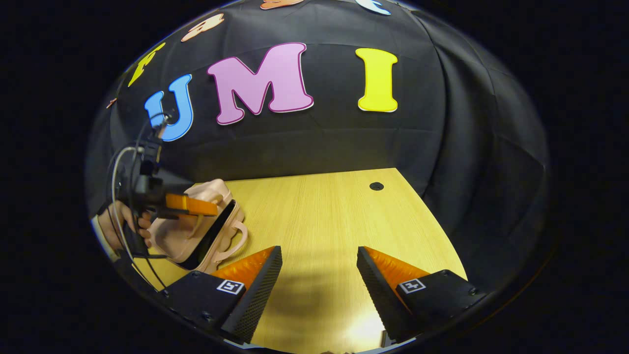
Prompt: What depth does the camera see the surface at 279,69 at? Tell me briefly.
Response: The estimated depth of the surface at 279,69 from the camera is 38.1cm.

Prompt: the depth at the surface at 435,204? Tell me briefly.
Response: The range from the camera to the surface at 435,204 is 66.7cm.

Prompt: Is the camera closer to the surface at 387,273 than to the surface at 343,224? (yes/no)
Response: Yes

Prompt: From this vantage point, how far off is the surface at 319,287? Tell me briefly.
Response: The surface at 319,287 sits 26.5cm from the camera.

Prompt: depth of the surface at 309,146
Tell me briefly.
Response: The surface at 309,146 appears at a camera distance of 59.6cm.

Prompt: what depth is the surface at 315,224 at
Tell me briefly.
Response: The surface at 315,224 has a depth from the camera of 44.7cm.

